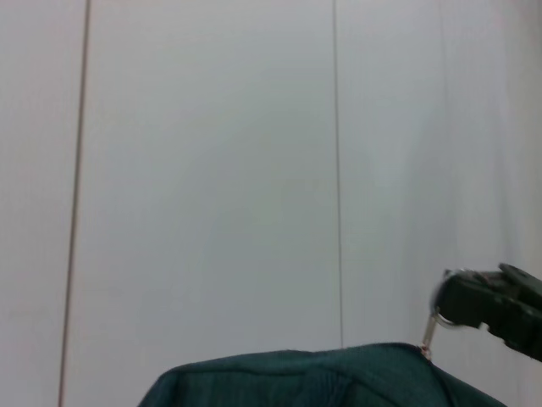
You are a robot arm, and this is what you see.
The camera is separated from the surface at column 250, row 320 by 55.1 centimetres.
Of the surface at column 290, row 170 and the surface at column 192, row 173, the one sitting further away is the surface at column 290, row 170.
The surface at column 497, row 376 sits 100.1 centimetres from the camera.
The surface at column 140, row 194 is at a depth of 46.9 centimetres.
